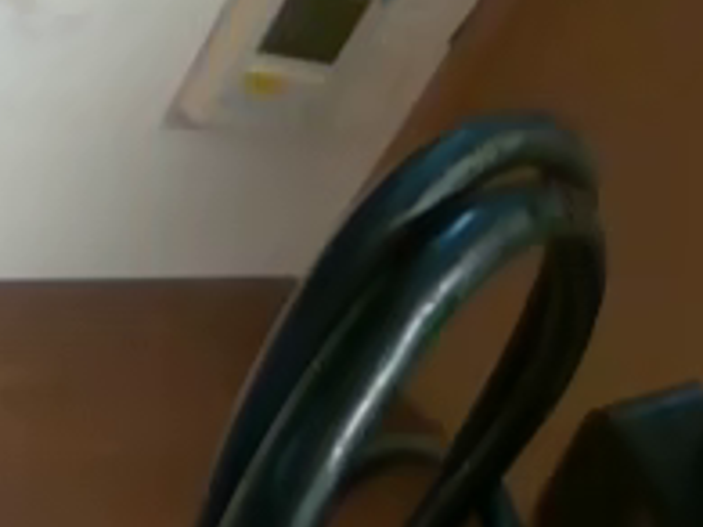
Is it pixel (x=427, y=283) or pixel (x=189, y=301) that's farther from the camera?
Pixel (x=189, y=301)
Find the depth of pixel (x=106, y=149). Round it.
72 cm
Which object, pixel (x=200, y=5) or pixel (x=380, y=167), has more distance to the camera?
Pixel (x=380, y=167)
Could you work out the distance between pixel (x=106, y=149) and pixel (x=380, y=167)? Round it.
28 cm
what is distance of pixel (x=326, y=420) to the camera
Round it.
8 cm
